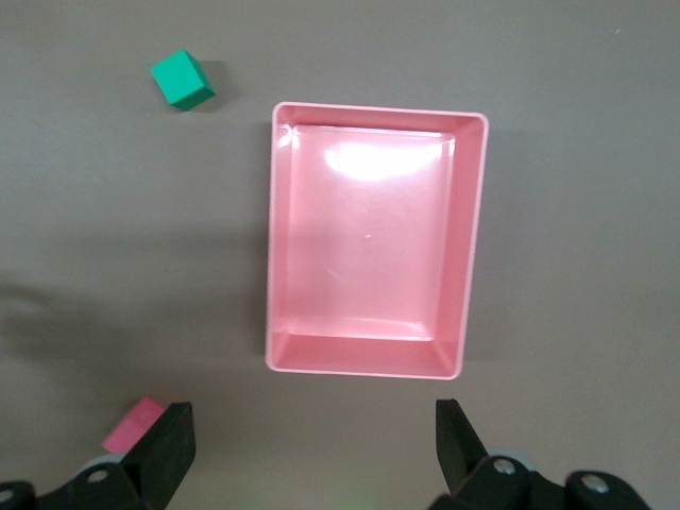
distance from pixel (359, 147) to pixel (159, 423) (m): 0.479
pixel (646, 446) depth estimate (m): 0.641
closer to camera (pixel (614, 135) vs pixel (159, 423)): pixel (159, 423)
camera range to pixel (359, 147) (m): 0.556
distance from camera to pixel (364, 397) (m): 0.626
